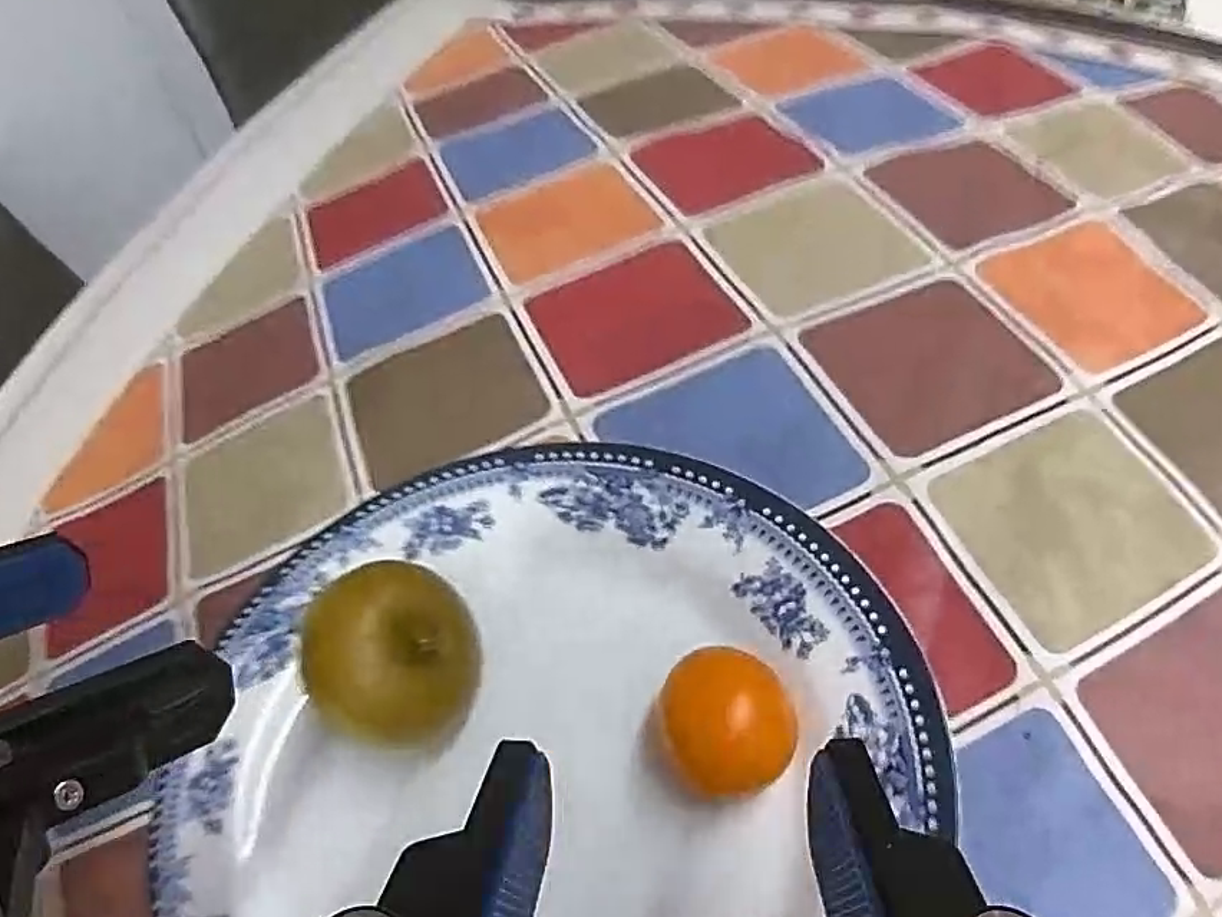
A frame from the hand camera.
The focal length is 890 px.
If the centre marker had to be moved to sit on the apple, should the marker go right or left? Left
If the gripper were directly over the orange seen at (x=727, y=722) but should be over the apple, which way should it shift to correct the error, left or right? Left
